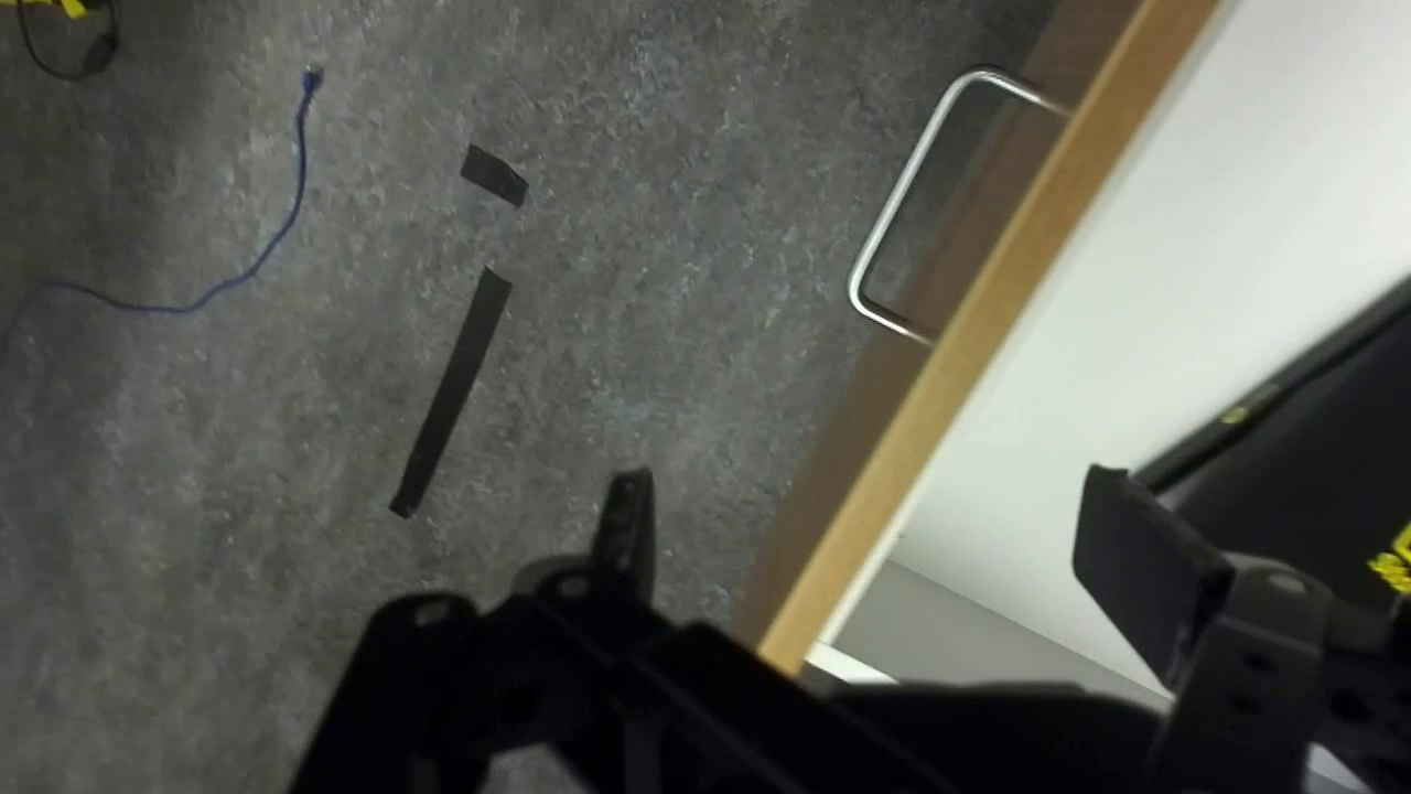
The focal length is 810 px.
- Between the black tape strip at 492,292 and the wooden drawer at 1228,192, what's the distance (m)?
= 1.03
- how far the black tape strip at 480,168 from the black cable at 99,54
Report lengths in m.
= 0.61
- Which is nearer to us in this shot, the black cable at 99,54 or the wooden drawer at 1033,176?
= wooden drawer
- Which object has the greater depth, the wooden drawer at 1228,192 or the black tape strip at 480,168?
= black tape strip
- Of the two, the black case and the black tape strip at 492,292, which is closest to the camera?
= black case
